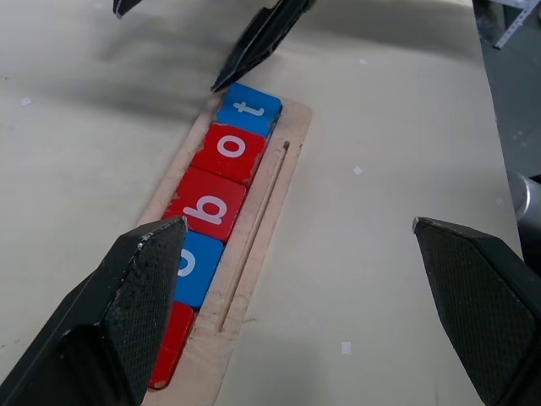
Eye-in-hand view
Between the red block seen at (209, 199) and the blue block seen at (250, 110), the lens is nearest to the red block.
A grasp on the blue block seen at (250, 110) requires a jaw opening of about 30 millimetres.
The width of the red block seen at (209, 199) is 31 millimetres.
